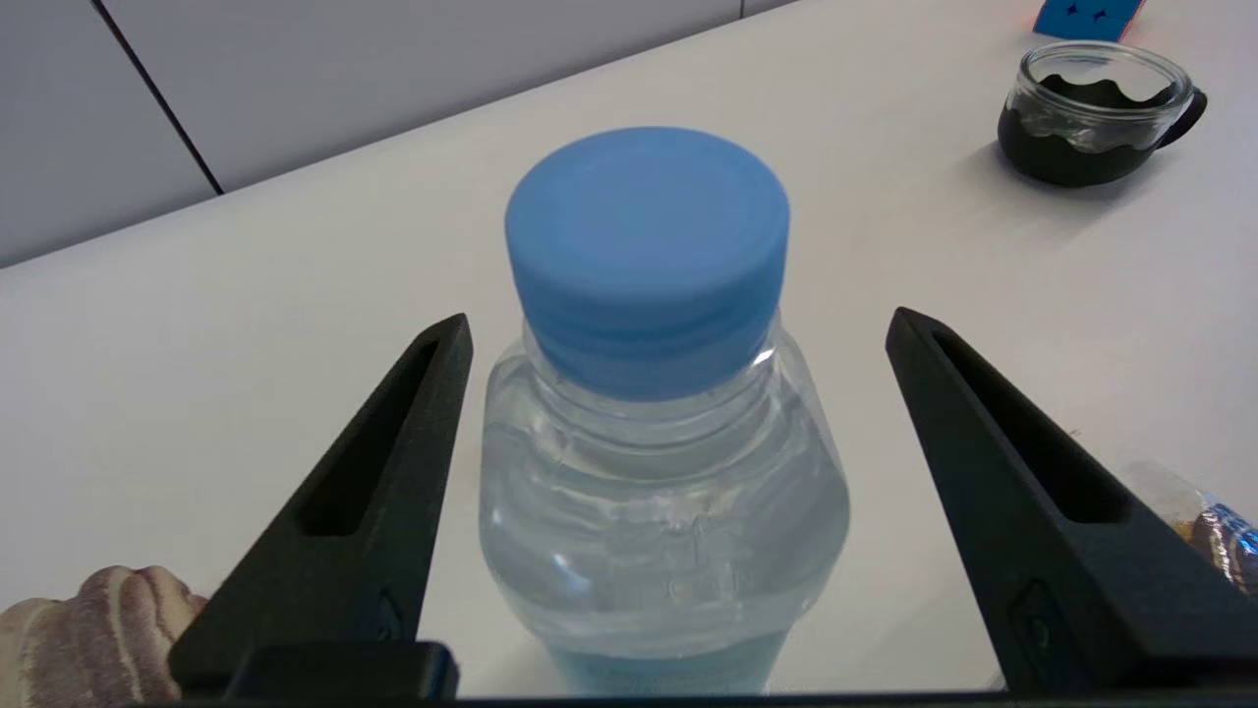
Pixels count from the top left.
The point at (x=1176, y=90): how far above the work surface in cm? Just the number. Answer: 4.7
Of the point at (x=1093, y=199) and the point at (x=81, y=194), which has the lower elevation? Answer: point at (x=1093, y=199)
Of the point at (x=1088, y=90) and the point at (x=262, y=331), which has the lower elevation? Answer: point at (x=262, y=331)
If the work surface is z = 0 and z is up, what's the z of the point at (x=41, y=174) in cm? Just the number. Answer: 4.0
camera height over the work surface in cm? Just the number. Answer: 21.5
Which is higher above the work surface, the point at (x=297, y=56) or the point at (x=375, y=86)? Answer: point at (x=297, y=56)
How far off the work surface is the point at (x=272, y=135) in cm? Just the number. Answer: 2.3
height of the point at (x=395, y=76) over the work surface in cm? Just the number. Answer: 3.4
